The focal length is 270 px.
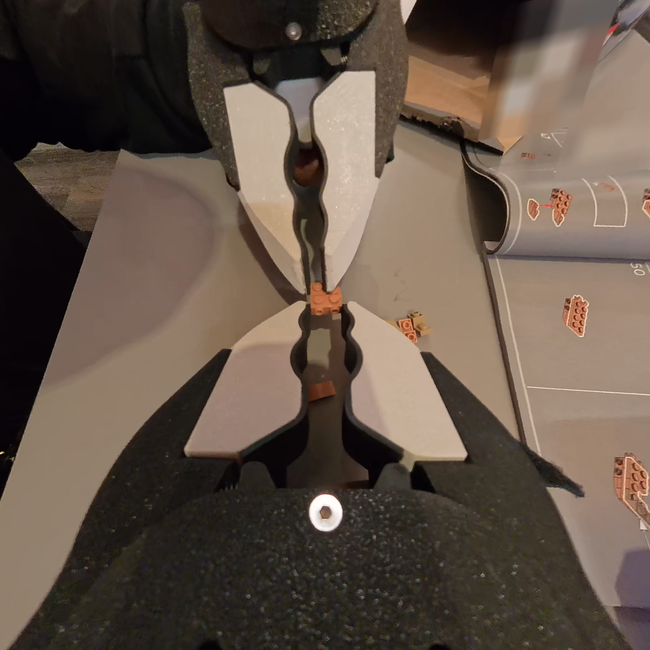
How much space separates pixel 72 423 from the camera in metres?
0.15

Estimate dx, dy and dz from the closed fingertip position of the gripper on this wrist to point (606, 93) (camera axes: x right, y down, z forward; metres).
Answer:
(0.279, -0.220, 0.126)

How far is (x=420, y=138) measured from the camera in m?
0.25

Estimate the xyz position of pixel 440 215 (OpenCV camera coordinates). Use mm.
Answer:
(90, -85, 212)

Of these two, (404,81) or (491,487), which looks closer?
(491,487)

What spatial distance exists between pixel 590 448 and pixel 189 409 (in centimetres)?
19.3

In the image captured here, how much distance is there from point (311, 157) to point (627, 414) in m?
0.23

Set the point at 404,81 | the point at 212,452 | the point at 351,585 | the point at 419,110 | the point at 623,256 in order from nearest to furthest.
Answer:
the point at 351,585 < the point at 212,452 < the point at 404,81 < the point at 623,256 < the point at 419,110

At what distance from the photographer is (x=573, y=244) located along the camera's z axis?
171mm

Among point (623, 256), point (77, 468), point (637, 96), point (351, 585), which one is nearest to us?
point (351, 585)

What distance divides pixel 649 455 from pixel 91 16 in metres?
0.44

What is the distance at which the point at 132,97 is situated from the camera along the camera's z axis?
21.8cm

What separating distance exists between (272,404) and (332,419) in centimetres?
8.7

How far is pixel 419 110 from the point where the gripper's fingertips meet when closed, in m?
0.22

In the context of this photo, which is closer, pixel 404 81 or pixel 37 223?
pixel 404 81

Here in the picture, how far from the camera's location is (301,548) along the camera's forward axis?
4.5 centimetres

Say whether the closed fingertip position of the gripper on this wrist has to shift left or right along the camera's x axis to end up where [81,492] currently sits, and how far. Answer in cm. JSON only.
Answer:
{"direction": "left", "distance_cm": 12.6}

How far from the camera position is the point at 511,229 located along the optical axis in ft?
0.55

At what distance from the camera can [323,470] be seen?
14.4 centimetres

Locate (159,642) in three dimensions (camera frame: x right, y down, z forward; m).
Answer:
(-0.022, 0.042, 0.036)

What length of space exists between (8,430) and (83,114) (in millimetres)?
244

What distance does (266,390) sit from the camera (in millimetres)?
79

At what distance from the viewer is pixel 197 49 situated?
0.11 metres

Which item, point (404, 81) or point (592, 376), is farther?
point (592, 376)

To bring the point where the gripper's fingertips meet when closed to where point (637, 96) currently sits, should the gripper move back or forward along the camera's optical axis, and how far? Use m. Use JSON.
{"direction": "forward", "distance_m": 0.122}

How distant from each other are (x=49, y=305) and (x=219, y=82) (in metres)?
0.18

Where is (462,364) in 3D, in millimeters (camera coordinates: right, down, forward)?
(83, 24, 165)
